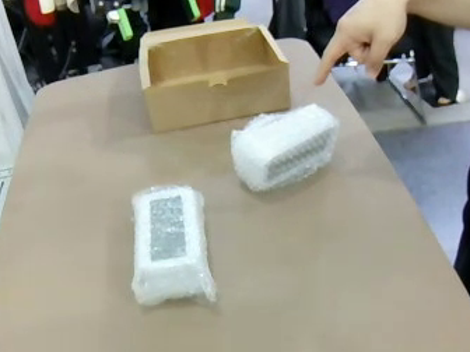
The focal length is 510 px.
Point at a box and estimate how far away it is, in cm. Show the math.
Position in the image: (211, 90)
Edge pixels: (141, 84), (286, 58)
Apparent size = √((286 − 141)² + (84 − 58)²) = 147 px
Physical size ≈ 24.0 cm
Distance = focal length × physical size / apparent size = 510 × 24.0 / 147 = 83.3 cm
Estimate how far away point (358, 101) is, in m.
2.520
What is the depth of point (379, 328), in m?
0.528
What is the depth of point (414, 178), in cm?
204.5
